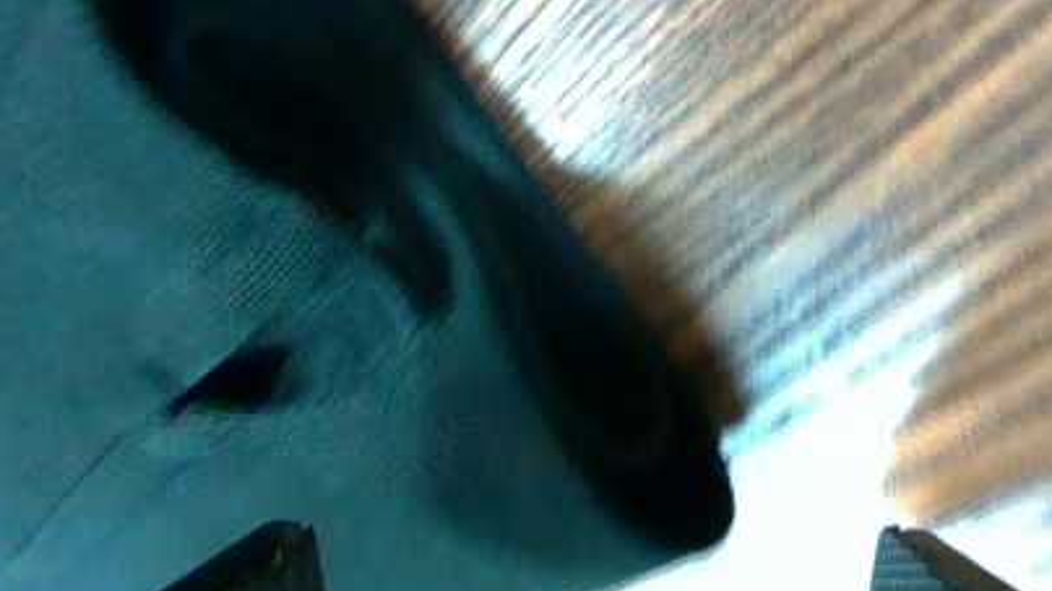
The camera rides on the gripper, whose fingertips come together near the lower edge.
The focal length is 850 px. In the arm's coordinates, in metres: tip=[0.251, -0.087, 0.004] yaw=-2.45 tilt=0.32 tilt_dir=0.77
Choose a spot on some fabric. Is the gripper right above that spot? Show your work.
Fabric: pixel (40, 256)
Spot straight below the gripper: (626, 495)
Error right in the image ≈ -0.094 m
Error up in the image ≈ 0.017 m
Image right, in the arm's axes = (cos(yaw), sin(yaw)) = (cos(-2.45), sin(-2.45)) = (-0.770, -0.638)
Image up, in the arm's axes = (-sin(yaw), cos(yaw)) = (0.638, -0.770)
Move = error right * image right + error up * image up = -0.094 * (-0.770, -0.638) + 0.017 * (0.638, -0.770) = (0.083, 0.047) m
New position = tip + move = (0.251, -0.087) + (0.083, 0.047) = (0.334, -0.040) m
Length of the move = sqrt(0.083^2 + 0.047^2) = 0.095 m
Lined up (within 0.02 m)? 0.095 >= 0.02, so no
